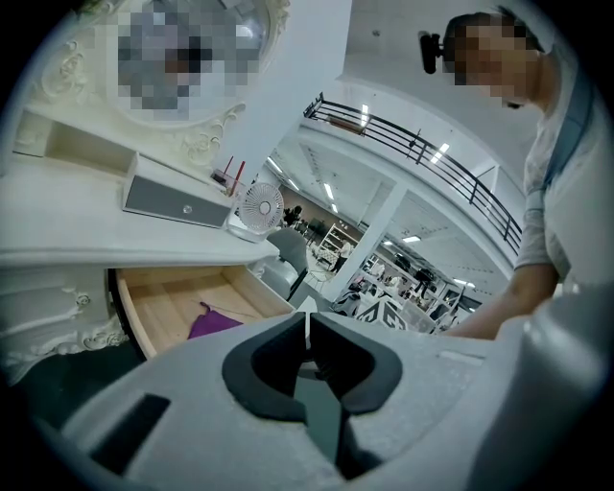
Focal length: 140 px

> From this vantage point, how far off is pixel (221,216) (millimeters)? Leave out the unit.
348
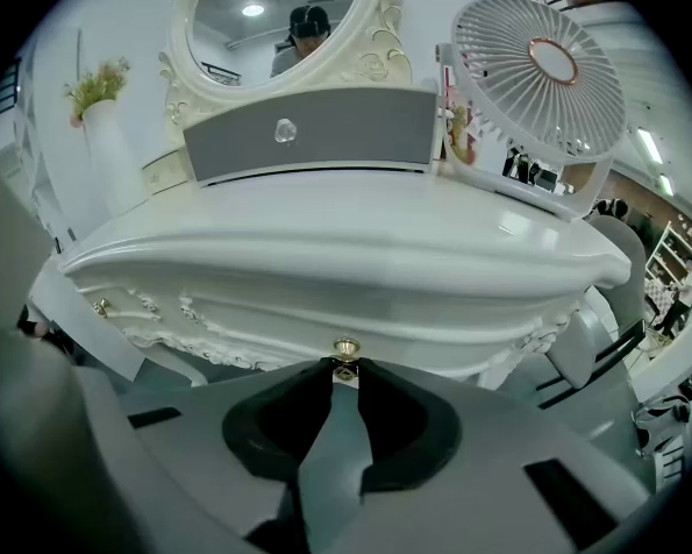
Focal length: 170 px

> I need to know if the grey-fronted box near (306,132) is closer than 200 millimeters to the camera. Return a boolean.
true
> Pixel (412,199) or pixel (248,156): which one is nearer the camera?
pixel (412,199)
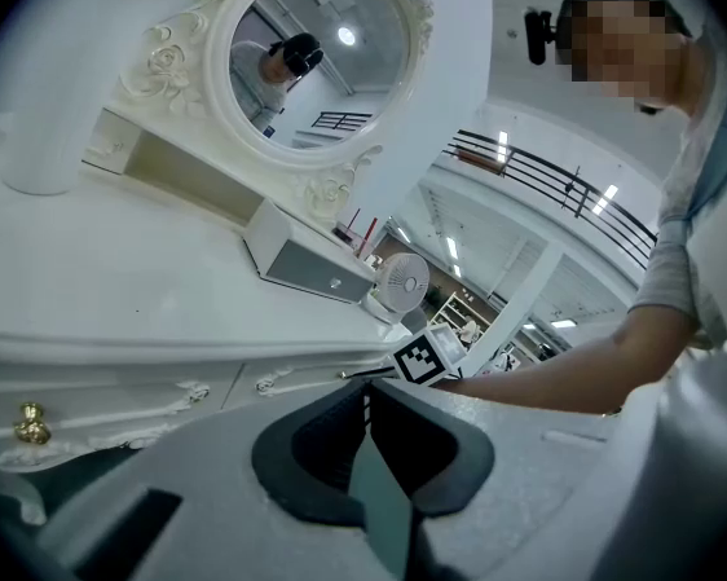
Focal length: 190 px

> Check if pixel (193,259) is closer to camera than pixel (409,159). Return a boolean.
true
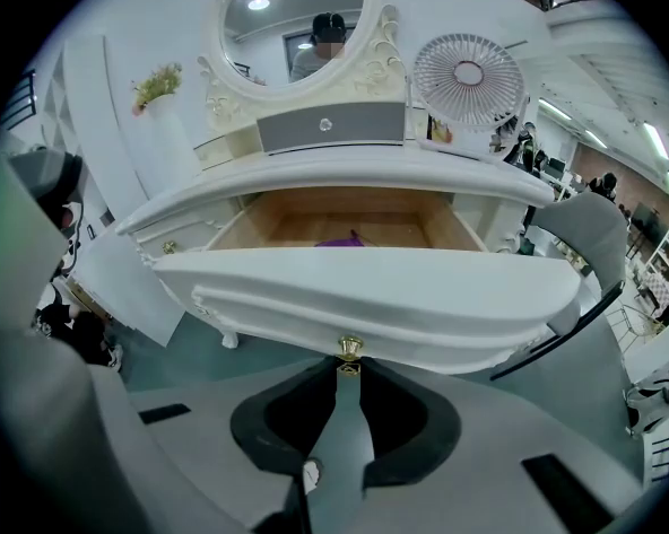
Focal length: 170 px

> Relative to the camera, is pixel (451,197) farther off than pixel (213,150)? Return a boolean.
false
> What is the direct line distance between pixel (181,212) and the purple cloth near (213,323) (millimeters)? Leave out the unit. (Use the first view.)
245
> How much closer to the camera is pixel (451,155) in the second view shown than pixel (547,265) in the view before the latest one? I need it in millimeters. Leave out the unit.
1681
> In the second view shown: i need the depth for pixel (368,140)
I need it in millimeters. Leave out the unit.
118
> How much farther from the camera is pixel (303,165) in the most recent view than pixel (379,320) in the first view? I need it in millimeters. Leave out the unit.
27
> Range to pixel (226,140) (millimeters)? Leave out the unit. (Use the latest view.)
405
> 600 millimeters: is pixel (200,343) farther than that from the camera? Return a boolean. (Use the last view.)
true
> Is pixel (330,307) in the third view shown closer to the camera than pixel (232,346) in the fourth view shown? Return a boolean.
true
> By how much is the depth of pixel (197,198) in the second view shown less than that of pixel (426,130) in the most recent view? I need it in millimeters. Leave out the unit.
187
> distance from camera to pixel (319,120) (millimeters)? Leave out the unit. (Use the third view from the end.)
109
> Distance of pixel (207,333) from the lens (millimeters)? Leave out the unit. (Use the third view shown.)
128
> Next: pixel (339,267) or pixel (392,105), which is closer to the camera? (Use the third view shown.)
pixel (339,267)
